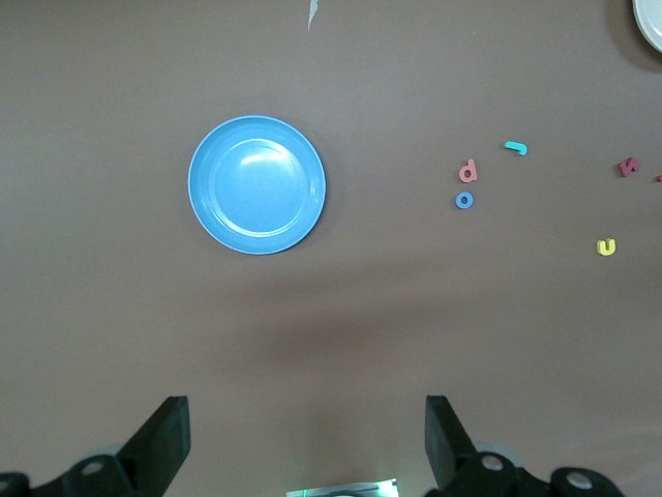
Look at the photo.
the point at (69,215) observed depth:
60.9 cm.
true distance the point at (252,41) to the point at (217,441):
63.7 cm.
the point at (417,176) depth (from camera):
59.9 cm.
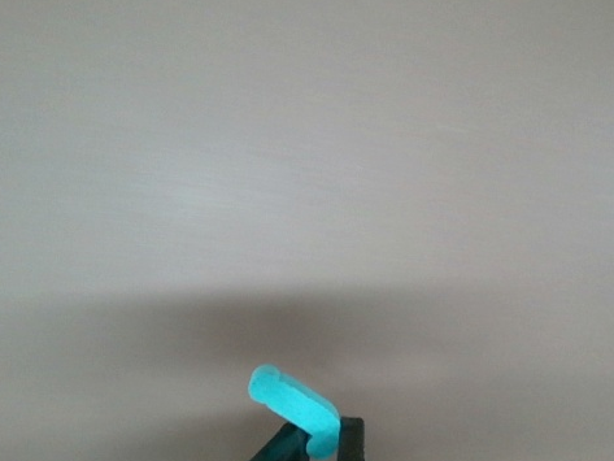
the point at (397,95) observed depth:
22.9 cm.
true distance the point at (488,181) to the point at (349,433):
14.1 cm.
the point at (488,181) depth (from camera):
23.1 cm.
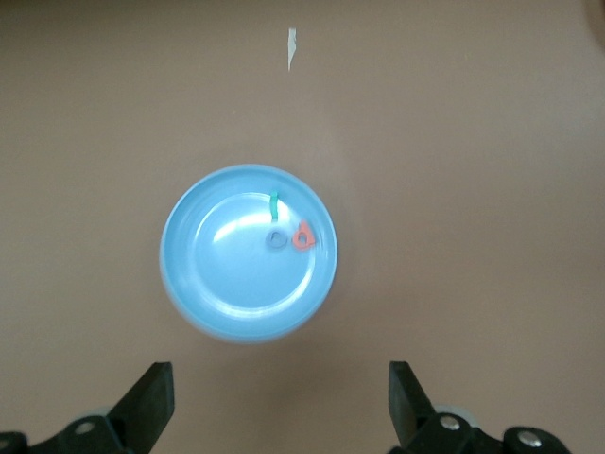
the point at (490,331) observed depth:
46.2 cm.
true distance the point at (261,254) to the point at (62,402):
28.1 cm.
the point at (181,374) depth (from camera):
42.7 cm.
